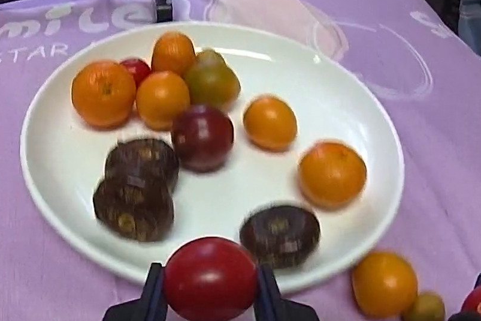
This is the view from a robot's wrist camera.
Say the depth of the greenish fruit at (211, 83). 25.4 cm
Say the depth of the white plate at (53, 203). 18.3 cm
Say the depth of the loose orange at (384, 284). 17.2 cm
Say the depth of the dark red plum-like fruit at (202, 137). 21.6 cm
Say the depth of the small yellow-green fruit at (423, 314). 17.1 cm
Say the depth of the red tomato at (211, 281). 10.6 cm
